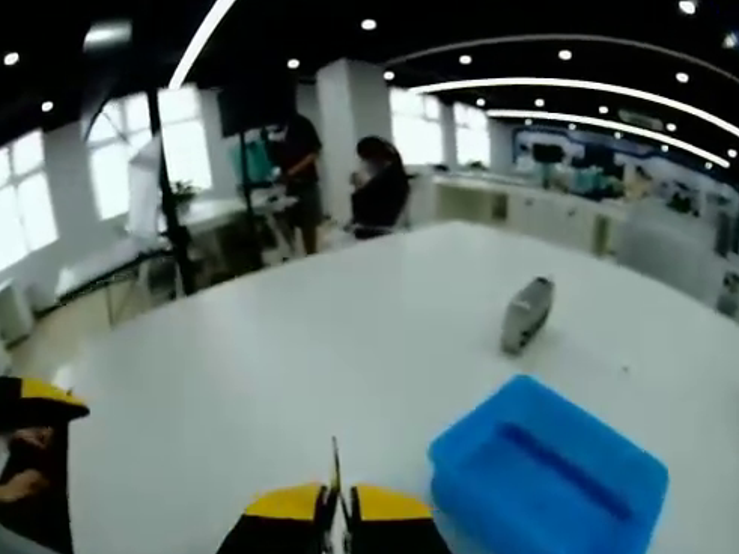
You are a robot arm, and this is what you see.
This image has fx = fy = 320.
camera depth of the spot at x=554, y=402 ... 21.6 centimeters.
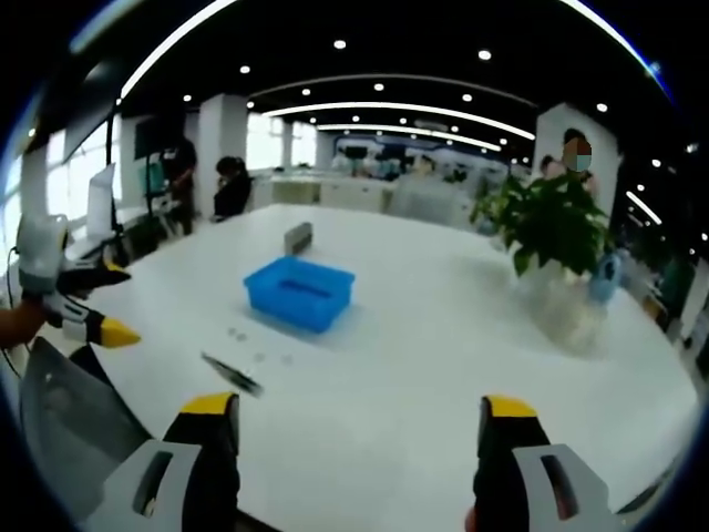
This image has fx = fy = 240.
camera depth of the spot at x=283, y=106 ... 391.0 centimeters.
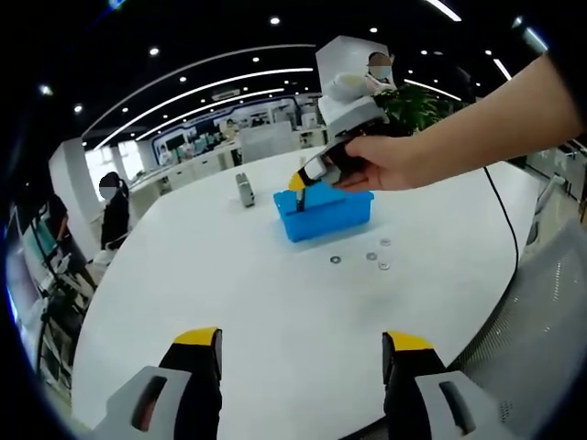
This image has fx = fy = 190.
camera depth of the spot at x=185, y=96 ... 324.9 centimeters.
